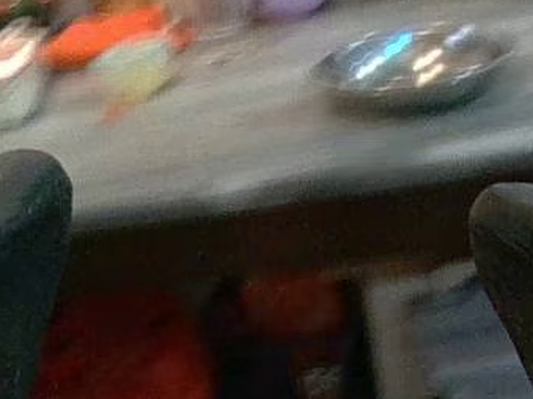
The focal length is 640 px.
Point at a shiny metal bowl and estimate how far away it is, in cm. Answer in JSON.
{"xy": [409, 66], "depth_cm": 57.4}
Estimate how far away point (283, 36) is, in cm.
83.6
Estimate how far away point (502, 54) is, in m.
0.498
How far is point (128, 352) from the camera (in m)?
0.788
